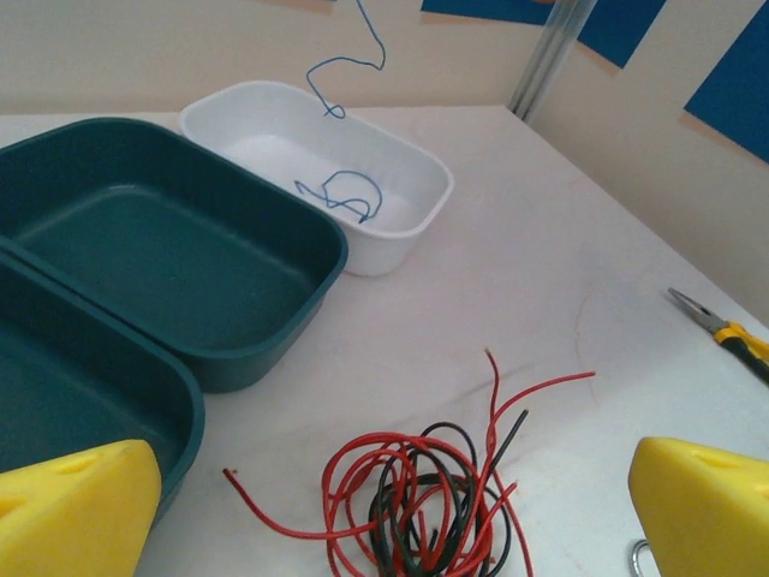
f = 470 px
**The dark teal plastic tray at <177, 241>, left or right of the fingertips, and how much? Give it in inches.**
left: 7.0 inches

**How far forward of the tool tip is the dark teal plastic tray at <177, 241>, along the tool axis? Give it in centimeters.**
roughly 30.2 centimeters

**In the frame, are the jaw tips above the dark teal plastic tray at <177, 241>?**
no

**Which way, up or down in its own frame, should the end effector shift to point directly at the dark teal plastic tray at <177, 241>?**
down

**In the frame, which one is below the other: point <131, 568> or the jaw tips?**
point <131, 568>

